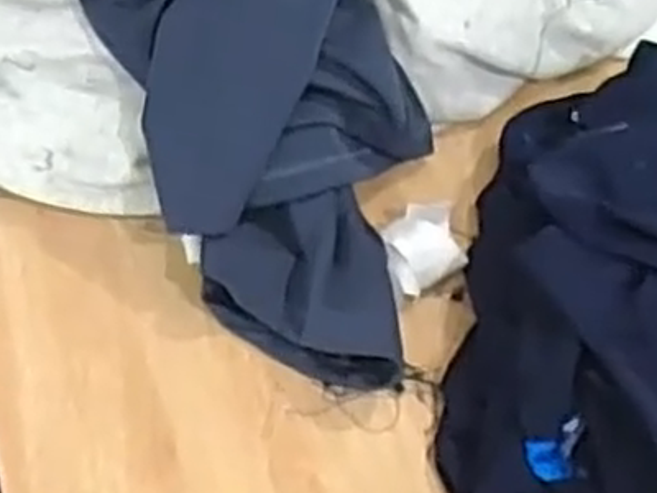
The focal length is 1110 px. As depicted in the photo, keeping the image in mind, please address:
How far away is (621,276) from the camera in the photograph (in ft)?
2.240

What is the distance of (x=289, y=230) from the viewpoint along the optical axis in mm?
743

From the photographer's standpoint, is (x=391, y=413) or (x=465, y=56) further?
(x=465, y=56)

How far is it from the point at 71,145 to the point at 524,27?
36.2cm

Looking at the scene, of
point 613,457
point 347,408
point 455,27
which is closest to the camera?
point 613,457

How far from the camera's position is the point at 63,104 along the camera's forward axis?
75.2cm

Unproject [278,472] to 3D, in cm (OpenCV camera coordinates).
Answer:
(-3.0, 13.3, 67.3)

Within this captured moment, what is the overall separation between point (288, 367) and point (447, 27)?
0.285 metres

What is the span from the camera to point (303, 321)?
2.367 ft

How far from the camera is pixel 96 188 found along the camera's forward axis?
0.749 m

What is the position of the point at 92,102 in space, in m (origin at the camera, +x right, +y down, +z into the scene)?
(-0.162, -0.098, 0.750)

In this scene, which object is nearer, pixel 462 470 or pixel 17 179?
pixel 462 470

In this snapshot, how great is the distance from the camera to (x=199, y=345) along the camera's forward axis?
0.717 metres

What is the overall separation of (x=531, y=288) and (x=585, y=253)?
41mm

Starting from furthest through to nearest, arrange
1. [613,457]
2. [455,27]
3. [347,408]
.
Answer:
[455,27] > [347,408] > [613,457]

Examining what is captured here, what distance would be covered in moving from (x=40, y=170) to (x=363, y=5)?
0.268m

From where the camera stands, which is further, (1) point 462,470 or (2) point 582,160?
(2) point 582,160

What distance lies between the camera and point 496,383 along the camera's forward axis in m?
0.686

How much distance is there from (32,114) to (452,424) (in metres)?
0.347

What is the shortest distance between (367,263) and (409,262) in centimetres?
4.6

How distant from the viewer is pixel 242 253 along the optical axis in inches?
28.66

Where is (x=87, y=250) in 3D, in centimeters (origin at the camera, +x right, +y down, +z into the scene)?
(-16.4, 0.3, 75.1)

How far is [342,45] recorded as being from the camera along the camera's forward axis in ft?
2.528
